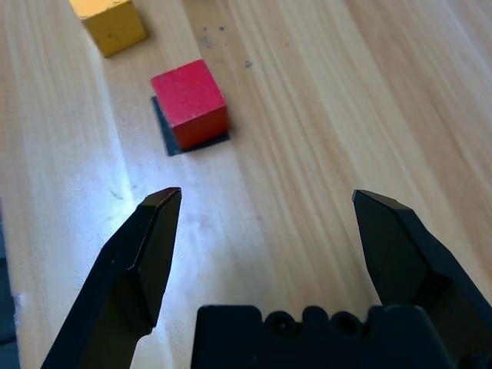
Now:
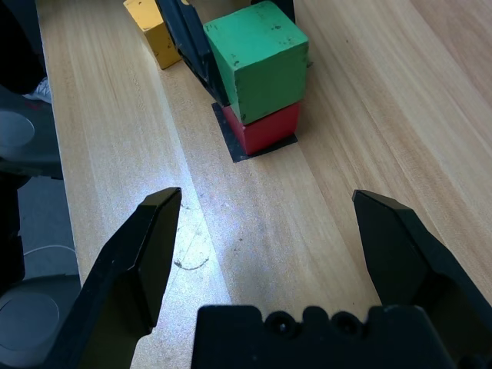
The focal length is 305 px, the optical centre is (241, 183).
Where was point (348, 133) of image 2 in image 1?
[278, 134]
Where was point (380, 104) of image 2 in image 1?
[309, 108]
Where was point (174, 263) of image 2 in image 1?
hidden
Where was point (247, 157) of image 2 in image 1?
[181, 152]
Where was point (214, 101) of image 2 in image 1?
[154, 94]
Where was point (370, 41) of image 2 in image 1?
[307, 47]
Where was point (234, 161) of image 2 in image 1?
[169, 155]
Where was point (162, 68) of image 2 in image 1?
[104, 56]
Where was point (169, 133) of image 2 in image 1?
[107, 123]
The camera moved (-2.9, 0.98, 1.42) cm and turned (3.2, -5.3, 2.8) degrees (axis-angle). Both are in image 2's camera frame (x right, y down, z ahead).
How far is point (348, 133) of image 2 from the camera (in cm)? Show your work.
In image 1: (278, 134)
Lens distortion: small
Corrected for the turn = (278, 134) rotated by (-3.2, 5.3, -2.8) degrees = (305, 148)
Shift in x = 305 - 348 = -43 px
Pixels from centre = 305 - 241 = 64 px
Depth = (focal length * move right - pixels from centre * move ahead) / shift = (305 * (-2.9) - 64 * 1.42) / (-43) = (-884.5 - 90.88) / (-43) = -975.38 / (-43) = 22.7 cm
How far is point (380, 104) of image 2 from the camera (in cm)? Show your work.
In image 1: (309, 108)
Lens distortion: small
Corrected for the turn = (309, 108) rotated by (-3.2, 5.3, -2.8) degrees = (335, 120)
Shift in x = 335 - 380 = -45 px
Pixels from centre = 335 - 241 = 94 px
Depth = (focal length * move right - pixels from centre * move ahead) / shift = (305 * (-2.9) - 94 * 1.42) / (-45) = (-884.5 - 133.48) / (-45) = -1017.98 / (-45) = 22.6 cm
